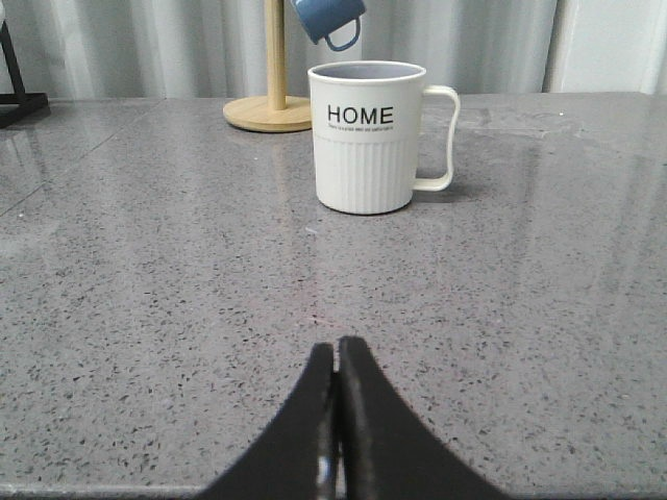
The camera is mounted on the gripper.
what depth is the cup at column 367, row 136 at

Somewhere near 0.355 metres.

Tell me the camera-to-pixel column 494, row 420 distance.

Roughly 0.210 metres from the viewpoint.

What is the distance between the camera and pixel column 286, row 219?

Roughly 0.379 metres.

